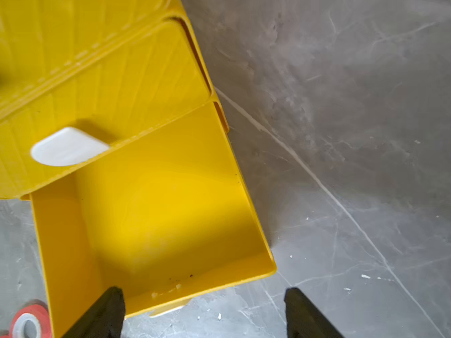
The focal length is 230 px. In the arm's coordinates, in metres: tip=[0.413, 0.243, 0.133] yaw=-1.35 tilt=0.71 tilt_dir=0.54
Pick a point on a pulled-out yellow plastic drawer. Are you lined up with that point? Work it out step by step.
Pulled-out yellow plastic drawer: at (148, 224)
Where the gripper would land if lowered straight down: (234, 256)
Offset right in the picture ≈ -0.087 m
Offset up in the picture ≈ 0.026 m
Picture right, in the arm's axes = (cos(yaw), sin(yaw)) = (cos(-1.35), sin(-1.35)) = (0.219, -0.976)
Picture up, in the arm's axes = (-sin(yaw), cos(yaw)) = (0.976, 0.219)
Move = offset right × picture right + offset up × picture up = -0.087 × (0.219, -0.976) + 0.026 × (0.976, 0.219) = (0.006, 0.091) m
Goal = tip + move = (0.413, 0.243) + (0.006, 0.091) = (0.419, 0.334) m
Length of the move = √(0.006² + 0.091²) = 0.091 m
Lined up (within 0.02 m)? 0.091 ≥ 0.02, so no
